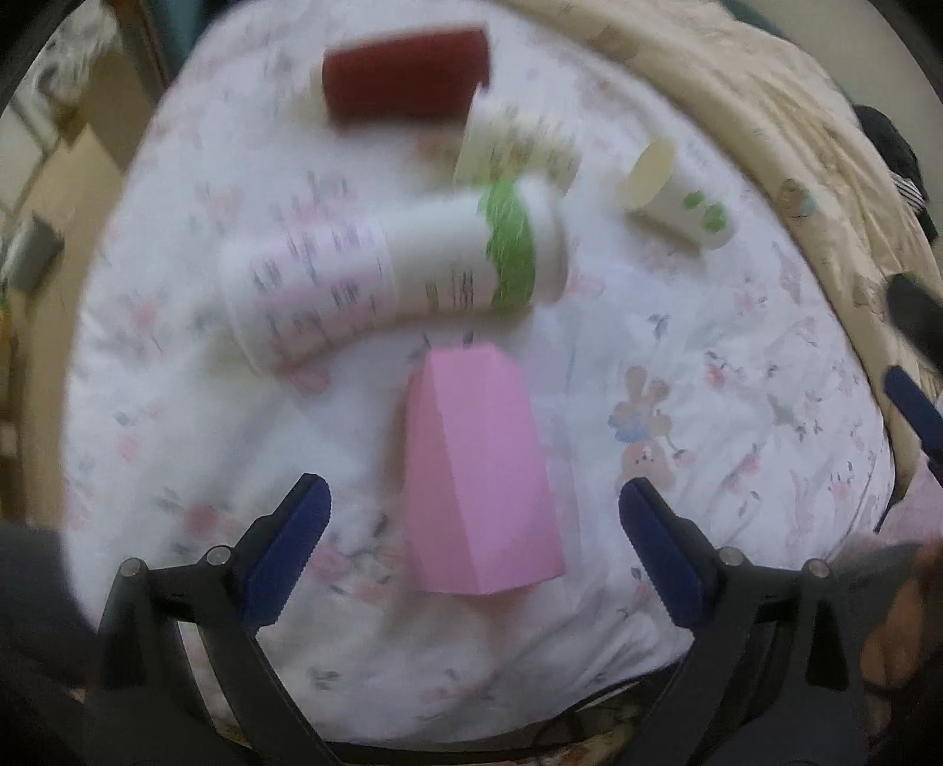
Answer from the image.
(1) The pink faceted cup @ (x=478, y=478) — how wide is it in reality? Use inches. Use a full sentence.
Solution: From the image, the width of the pink faceted cup @ (x=478, y=478) is estimated at 2.3 inches.
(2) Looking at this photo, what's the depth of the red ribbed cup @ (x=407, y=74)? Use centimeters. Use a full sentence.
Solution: The camera is separated from the red ribbed cup @ (x=407, y=74) by 17.8 centimeters.
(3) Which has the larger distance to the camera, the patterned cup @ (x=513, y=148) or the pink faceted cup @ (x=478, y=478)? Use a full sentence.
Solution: Between the patterned cup @ (x=513, y=148) and the pink faceted cup @ (x=478, y=478), the greater distance from the camera belongs to the patterned cup.
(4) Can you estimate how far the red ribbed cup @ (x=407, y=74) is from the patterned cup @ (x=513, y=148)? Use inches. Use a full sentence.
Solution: A straight line from the patterned cup @ (x=513, y=148) to the red ribbed cup @ (x=407, y=74) would be 3.9 inches long.
